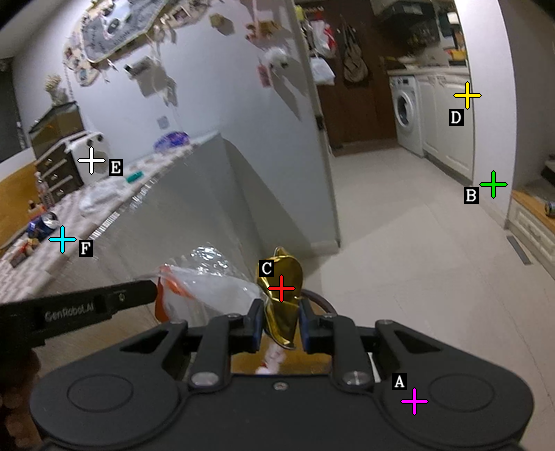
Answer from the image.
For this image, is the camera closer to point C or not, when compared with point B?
Yes
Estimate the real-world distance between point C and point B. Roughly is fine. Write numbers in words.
One hundred seventy-three centimetres
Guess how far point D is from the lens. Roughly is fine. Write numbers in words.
One hundred seventeen centimetres
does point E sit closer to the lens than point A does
No
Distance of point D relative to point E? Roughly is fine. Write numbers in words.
Two hundred seventeen centimetres
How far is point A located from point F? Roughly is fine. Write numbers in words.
Fifty-five centimetres
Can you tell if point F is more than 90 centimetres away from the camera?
No
